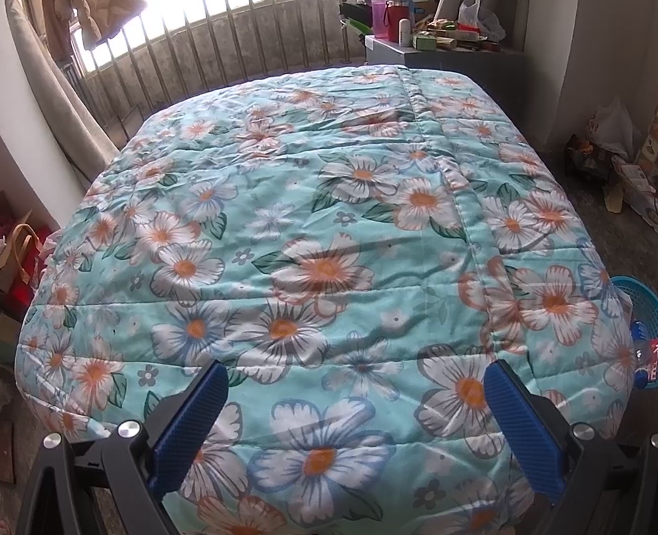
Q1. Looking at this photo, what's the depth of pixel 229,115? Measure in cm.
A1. approx. 40.9 cm

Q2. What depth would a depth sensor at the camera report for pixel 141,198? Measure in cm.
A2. approx. 30.6 cm

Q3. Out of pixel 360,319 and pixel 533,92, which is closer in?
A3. pixel 360,319

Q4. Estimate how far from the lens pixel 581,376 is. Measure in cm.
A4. approx. 14.8 cm

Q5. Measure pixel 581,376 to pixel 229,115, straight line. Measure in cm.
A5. approx. 50.0 cm

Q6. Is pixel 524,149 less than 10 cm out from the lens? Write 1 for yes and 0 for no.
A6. 0

